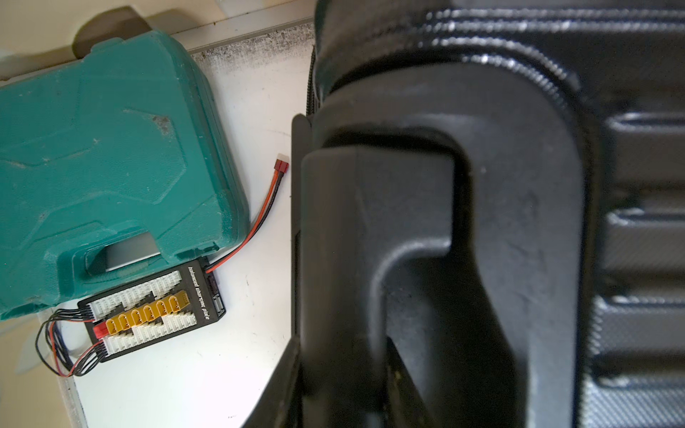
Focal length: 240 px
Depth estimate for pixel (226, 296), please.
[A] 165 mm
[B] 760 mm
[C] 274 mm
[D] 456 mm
[C] 274 mm
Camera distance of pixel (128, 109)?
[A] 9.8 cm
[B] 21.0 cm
[B] 21.0 cm
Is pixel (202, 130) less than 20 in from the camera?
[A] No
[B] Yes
[B] Yes
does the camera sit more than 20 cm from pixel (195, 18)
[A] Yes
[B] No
[A] Yes
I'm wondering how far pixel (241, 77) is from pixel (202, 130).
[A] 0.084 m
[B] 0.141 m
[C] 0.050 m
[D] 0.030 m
[A] 0.084 m
